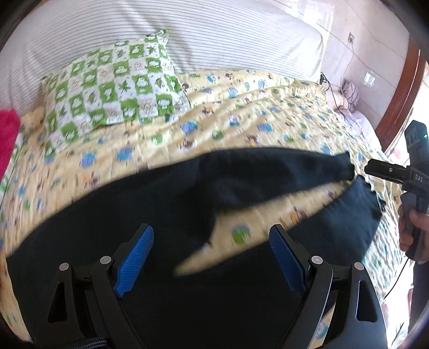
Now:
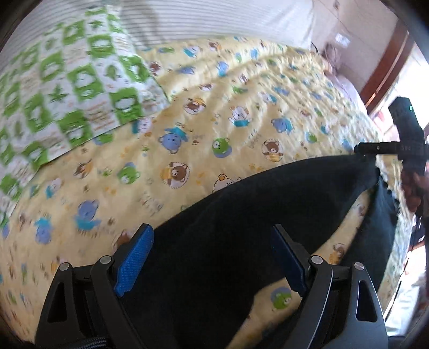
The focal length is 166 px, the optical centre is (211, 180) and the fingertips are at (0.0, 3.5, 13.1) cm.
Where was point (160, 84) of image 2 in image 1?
[187, 96]
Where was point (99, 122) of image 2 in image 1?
[145, 110]
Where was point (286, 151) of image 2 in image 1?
[263, 142]
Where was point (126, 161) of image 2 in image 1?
[158, 133]
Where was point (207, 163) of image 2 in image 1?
[206, 141]
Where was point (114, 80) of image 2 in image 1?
[159, 87]
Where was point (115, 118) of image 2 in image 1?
[156, 110]
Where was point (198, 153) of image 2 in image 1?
[202, 136]
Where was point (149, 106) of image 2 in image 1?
[178, 107]
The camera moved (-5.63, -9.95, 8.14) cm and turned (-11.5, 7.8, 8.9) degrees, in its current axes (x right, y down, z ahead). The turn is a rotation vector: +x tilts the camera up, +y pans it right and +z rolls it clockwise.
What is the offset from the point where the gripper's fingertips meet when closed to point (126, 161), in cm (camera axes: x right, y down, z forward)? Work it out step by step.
Match in image 1: (158, 133)
Lens distortion: large, but it mostly cancels out here
Corrected for the turn = (158, 133) rotated by (11.5, -7.8, -8.9) degrees = (116, 102)
Disparity in y = 102 - 161 = -59 px
Pixels from centre = 102 - 180 = -78 px
Depth = (focal length * move down - pixels from centre * move ahead) / disparity = (166 * (-9.95) - (-78) * 8.14) / (-59) = (-1651.7 - (-634.92)) / (-59) = -1016.78 / (-59) = 17.2 cm
Right of the camera ≈ -9.6 cm
Down from the camera ≈ -2.2 cm
Offset = (right, down, depth) - fingertips = (-9.6, -2.2, 17.2) - (0.0, 3.5, 13.1) = (-9.6, -5.7, 4.1) cm
If I closed now, would that point be between the fingertips? no
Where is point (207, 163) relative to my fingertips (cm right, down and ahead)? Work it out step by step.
Match in image 1: (206, 141)
Lens distortion: small
Corrected for the turn = (206, 141) rotated by (11.5, -7.8, -8.9) degrees = (173, 106)
Disparity in y = 106 - 163 = -57 px
Pixels from centre = 106 - 180 = -74 px
Depth = (focal length * move down - pixels from centre * move ahead) / disparity = (166 * (-9.95) - (-74) * 8.14) / (-57) = (-1651.7 - (-602.36)) / (-57) = -1049.34 / (-57) = 18.4 cm
Right of the camera = (x - centre x) * depth / focal length = (207 - 211) * 18.4 / 166 = -0.4 cm
Down from the camera = (y - centre y) * depth / focal length = (163 - 180) * 18.4 / 166 = -1.9 cm
Offset = (right, down, depth) - fingertips = (-0.4, -1.9, 18.4) - (0.0, 3.5, 13.1) = (-0.4, -5.4, 5.3) cm
If I closed now, would that point be between the fingertips? no
